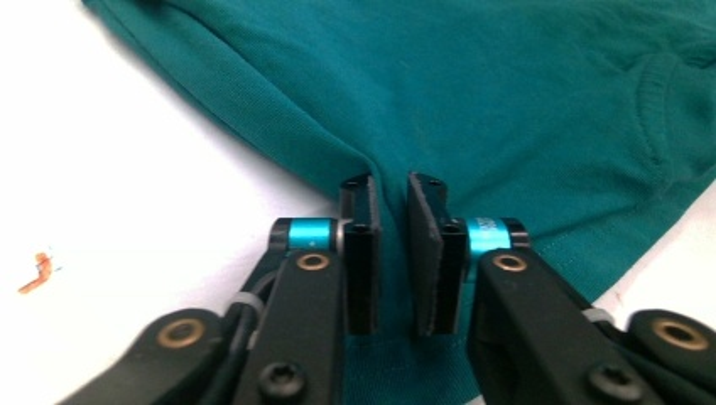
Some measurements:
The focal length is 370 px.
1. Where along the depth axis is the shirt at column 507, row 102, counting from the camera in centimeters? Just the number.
14.1
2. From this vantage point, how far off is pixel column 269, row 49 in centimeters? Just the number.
12.6
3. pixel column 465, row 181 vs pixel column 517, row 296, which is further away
pixel column 465, row 181
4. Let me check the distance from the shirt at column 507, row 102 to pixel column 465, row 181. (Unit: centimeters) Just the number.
4.9
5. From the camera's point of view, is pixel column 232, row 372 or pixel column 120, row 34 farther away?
pixel column 120, row 34
